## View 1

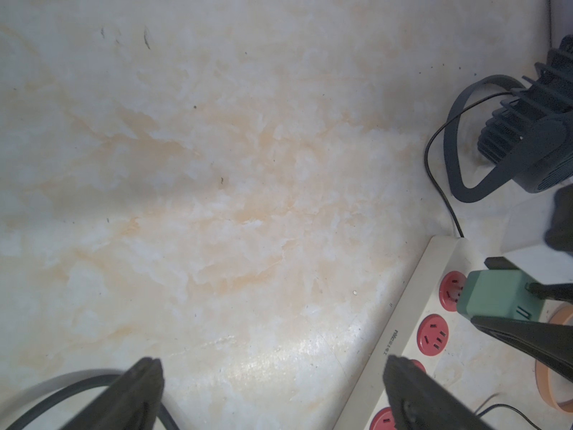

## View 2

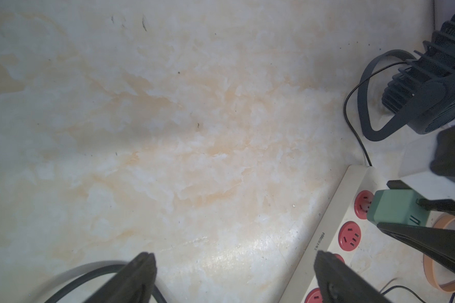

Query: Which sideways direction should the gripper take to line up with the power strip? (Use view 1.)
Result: right
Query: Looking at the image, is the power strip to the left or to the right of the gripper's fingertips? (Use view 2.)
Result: right
